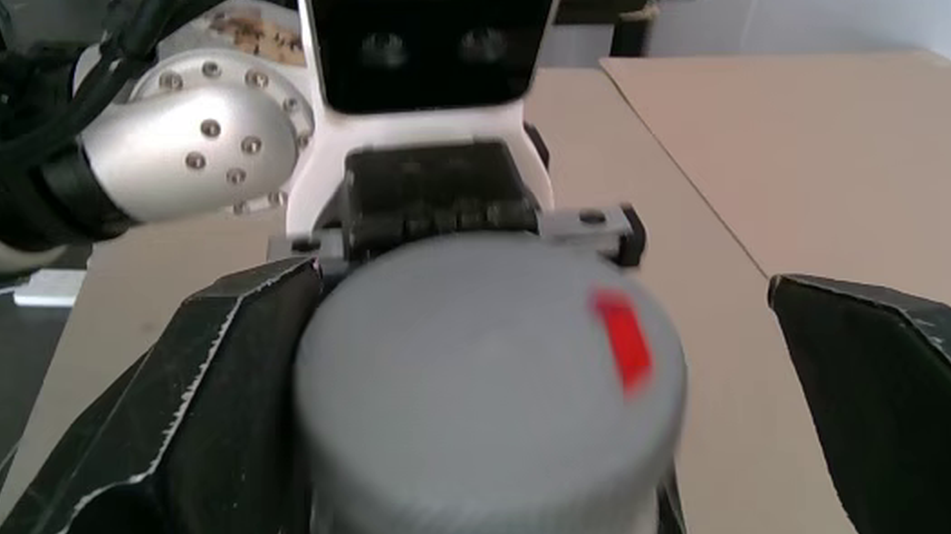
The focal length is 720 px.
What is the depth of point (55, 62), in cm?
21.3
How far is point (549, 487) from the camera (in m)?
0.070
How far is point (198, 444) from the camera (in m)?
0.061
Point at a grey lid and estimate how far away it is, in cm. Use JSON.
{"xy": [489, 391], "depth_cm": 7.9}
